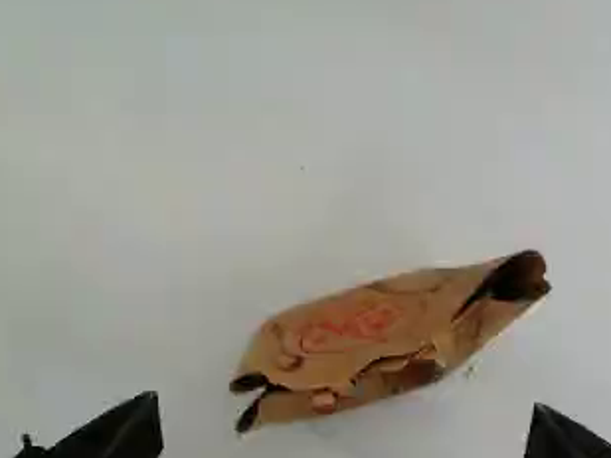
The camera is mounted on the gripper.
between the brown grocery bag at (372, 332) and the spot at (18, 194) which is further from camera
spot at (18, 194)
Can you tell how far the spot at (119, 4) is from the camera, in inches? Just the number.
41
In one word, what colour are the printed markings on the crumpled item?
Red
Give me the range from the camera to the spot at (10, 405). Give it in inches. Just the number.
33
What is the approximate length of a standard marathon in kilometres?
About 42.2 kilometres
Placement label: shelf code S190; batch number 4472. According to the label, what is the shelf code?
S190
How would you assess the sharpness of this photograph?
The image is somewhat soft and lacks fine detail.
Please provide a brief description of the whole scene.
A crumpled, torn brown item resembling a paper bag or wrapper lies on a plain, pale surface. The dark tips of a gripper are visible at the lower left and lower right edges of the view. The rest of the surface is almost entirely empty.
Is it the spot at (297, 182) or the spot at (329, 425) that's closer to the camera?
spot at (329, 425)
